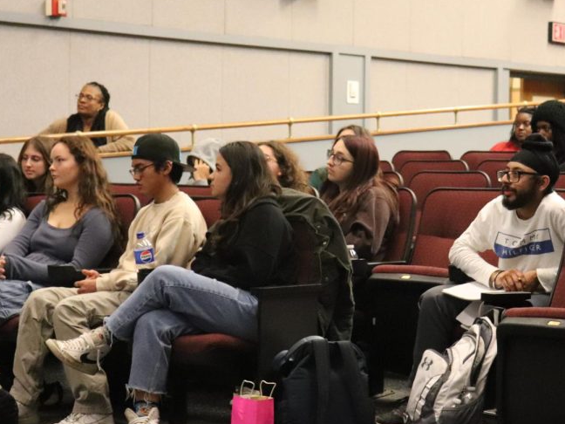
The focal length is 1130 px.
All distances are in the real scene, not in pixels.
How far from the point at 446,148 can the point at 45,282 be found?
20.6 feet

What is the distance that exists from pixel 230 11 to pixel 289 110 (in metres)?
1.12

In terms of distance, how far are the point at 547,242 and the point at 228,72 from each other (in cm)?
644

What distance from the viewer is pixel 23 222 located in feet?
15.7

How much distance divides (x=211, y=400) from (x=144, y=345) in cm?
91

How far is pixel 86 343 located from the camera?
12.6 feet

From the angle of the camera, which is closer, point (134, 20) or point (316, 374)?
point (316, 374)

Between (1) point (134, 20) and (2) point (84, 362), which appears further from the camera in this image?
(1) point (134, 20)

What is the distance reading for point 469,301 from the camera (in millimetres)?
3727

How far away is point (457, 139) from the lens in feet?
34.0

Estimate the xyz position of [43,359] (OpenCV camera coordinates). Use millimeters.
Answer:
(-858, 526, 4079)

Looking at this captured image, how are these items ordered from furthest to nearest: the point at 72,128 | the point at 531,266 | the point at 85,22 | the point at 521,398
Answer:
the point at 85,22 > the point at 72,128 > the point at 531,266 > the point at 521,398

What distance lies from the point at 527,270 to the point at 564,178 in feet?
4.40

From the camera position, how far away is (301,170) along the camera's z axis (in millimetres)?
4587

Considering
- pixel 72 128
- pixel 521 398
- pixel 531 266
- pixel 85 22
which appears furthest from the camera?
pixel 85 22

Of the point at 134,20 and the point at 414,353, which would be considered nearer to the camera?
the point at 414,353

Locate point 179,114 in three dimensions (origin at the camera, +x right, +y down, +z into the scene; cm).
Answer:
(-87, -82, 949)

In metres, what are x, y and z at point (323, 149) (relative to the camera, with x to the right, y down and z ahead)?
(0.33, -0.50, 9.00)

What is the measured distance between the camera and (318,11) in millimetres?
10594

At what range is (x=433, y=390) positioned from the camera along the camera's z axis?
11.4ft

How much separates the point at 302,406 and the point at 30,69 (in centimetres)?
564

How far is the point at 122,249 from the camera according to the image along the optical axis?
4495 mm

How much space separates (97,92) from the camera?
7260 millimetres
